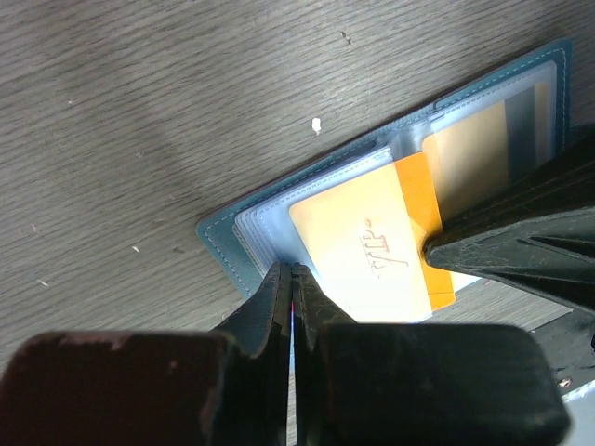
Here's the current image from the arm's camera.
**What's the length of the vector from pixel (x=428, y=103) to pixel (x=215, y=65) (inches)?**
3.1 inches

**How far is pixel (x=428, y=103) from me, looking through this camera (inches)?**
5.5 inches

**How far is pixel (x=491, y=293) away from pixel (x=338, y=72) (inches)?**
6.2 inches

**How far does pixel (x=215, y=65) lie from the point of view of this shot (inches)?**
4.4 inches

